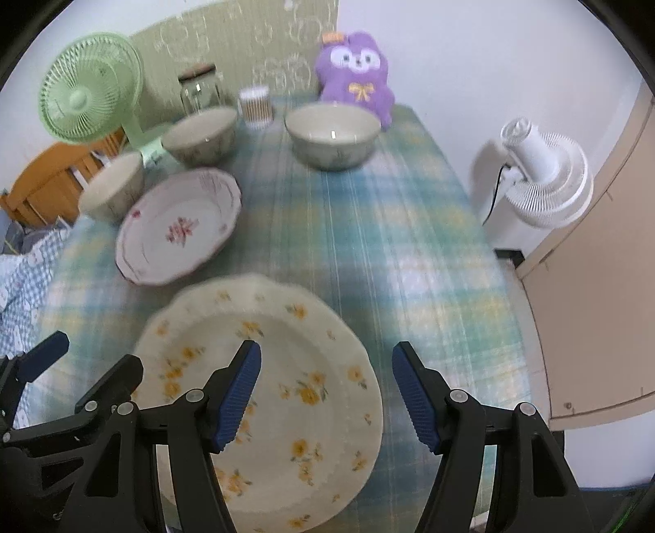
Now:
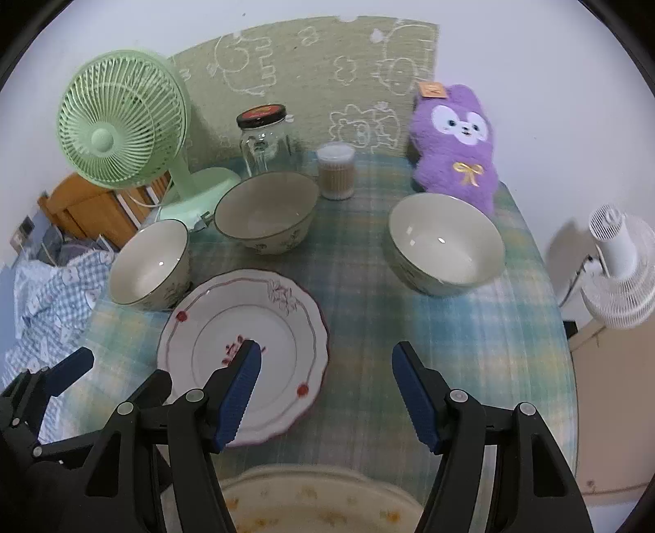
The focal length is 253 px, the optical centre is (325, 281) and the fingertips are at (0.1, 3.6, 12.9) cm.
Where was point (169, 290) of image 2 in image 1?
[127, 193]
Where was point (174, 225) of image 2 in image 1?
[130, 155]
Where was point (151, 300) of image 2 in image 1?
[114, 201]
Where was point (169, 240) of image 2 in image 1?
[128, 163]
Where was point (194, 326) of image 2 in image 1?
[145, 219]
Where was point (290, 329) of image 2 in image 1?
[217, 203]
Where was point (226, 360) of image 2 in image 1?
[169, 235]
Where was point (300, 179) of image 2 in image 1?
[226, 110]
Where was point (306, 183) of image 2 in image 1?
[229, 112]
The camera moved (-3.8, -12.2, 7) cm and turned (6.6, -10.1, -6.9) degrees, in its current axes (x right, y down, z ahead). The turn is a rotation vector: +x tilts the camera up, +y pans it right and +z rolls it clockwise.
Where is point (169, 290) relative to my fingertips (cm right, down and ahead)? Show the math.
Match in image 1: (127, 193)
Lens distortion: too large to triangulate
Depth by eye ≈ 22.7 cm
Right of the camera ≈ -16.3 cm
Down from the camera ≈ 0.9 cm
Offset = (right, down, depth) - fingertips = (-16.3, 0.9, 22.7) - (0.1, 3.6, 12.9) = (-16.4, -2.7, 9.8) cm
Would the fingertips close on that exact spot? no
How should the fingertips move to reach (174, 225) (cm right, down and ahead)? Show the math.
Match in image 1: (130, 155)
Lens distortion: too large to triangulate
Depth by eye ≈ 26.8 cm
Right of the camera ≈ -18.9 cm
Down from the camera ≈ -7.0 cm
Offset = (right, down, depth) - fingertips = (-18.9, -7.0, 26.8) - (0.1, 3.6, 12.9) = (-19.0, -10.6, 13.9) cm
Would the fingertips close on that exact spot? no
